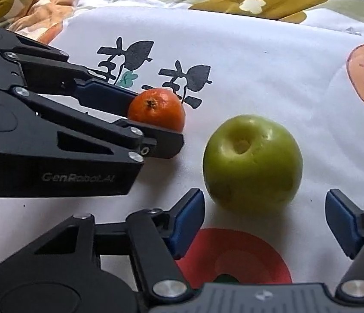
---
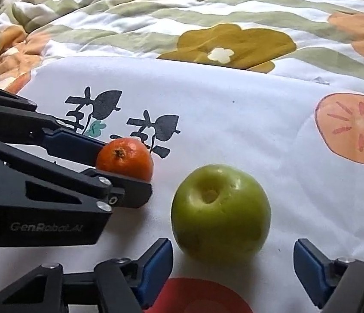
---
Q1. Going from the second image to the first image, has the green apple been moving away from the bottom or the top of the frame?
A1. the bottom

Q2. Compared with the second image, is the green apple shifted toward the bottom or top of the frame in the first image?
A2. top

